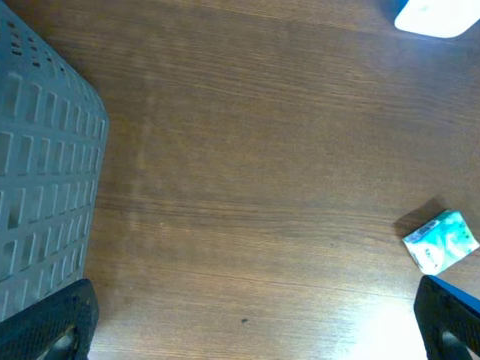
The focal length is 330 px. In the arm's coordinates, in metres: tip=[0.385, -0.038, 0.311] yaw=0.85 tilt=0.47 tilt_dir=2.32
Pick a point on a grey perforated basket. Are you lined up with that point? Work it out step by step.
Grey perforated basket: at (23, 128)
Going straight down, the gripper lands at: (246, 209)
Offset right in the picture ≈ -0.151 m
Offset up in the picture ≈ 0.069 m
Picture right, in the arm's axes = (cos(yaw), sin(yaw)) = (cos(0.85), sin(0.85)) = (0.660, 0.751)
Picture up, in the arm's axes = (-sin(yaw), cos(yaw)) = (-0.751, 0.660)
Move = offset right * picture right + offset up * picture up = -0.151 * (0.660, 0.751) + 0.069 * (-0.751, 0.660) = (-0.151, -0.068) m
Goal = tip + move = (0.385, -0.038) + (-0.151, -0.068) = (0.234, -0.106) m
Distance to move = sqrt((-0.151)^2 + (-0.068)^2) = 0.166 m
Lined up (within 0.02 m)? 0.166 >= 0.02, so no
